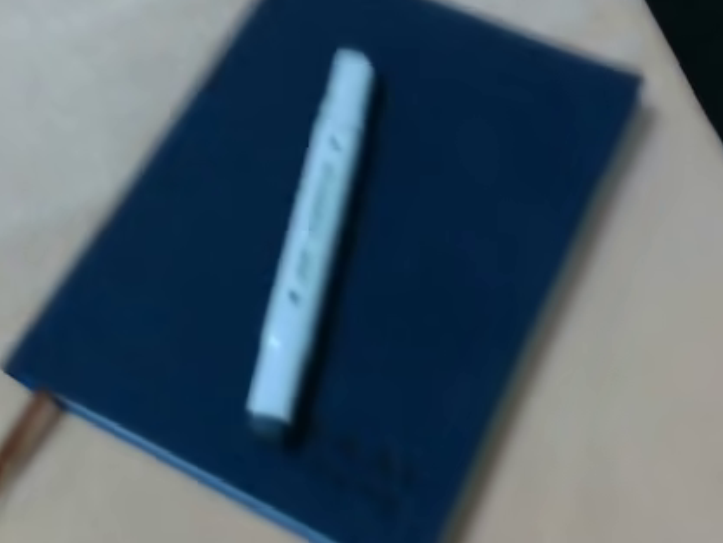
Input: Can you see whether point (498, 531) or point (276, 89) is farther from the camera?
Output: point (276, 89)
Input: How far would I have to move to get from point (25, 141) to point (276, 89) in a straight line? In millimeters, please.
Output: 96 mm
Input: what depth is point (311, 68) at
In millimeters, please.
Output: 398 mm
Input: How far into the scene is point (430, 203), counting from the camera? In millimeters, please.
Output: 375 mm
